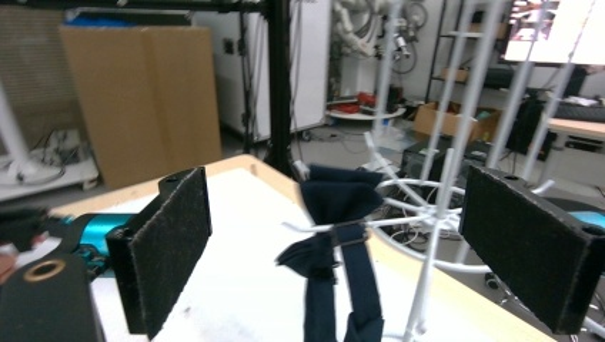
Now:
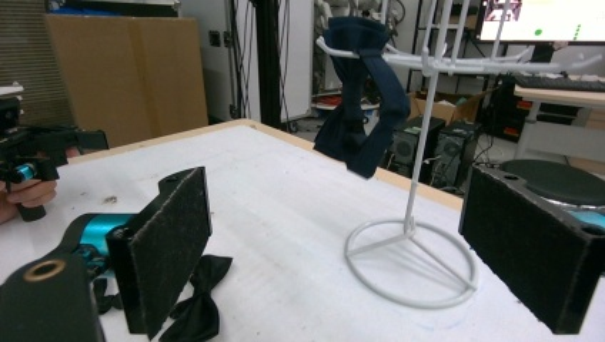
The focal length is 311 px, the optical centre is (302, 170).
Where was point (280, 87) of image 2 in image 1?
[290, 104]
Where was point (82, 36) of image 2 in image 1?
[94, 48]
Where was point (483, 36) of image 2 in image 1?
[507, 56]
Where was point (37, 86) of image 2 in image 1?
[55, 92]
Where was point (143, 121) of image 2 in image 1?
[154, 131]
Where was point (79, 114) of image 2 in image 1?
[91, 125]
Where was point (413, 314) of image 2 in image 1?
out of view
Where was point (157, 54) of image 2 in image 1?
[169, 65]
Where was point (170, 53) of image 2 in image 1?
[182, 63]
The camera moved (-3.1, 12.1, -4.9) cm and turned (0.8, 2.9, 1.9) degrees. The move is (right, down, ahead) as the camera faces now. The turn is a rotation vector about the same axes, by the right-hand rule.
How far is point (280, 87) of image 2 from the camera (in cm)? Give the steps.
In image 1: (290, 104)
Lens distortion: small
With the camera's turn undone = (290, 104) rotated by (-0.8, -2.9, -1.9) degrees = (272, 109)
Shift in y = 109 - 87 = 22 px
Pixels from centre = 109 - 170 = -61 px
Depth = (focal length * move down - pixels from centre * move ahead) / shift = (311 * 12.1 - (-61) * (-4.9)) / 22 = (3763.1 - 298.9) / 22 = 3464.2 / 22 = 157.5 cm
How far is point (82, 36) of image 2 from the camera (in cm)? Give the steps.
In image 1: (94, 48)
Lens distortion: small
With the camera's turn undone = (94, 48) rotated by (-0.8, -2.9, -1.9) degrees = (68, 56)
Shift in y = 56 - 36 = 20 px
Pixels from centre = 56 - 170 = -114 px
Depth = (focal length * move down - pixels from centre * move ahead) / shift = (311 * 12.1 - (-114) * (-4.9)) / 20 = (3763.1 - 558.6) / 20 = 3204.5 / 20 = 160.2 cm
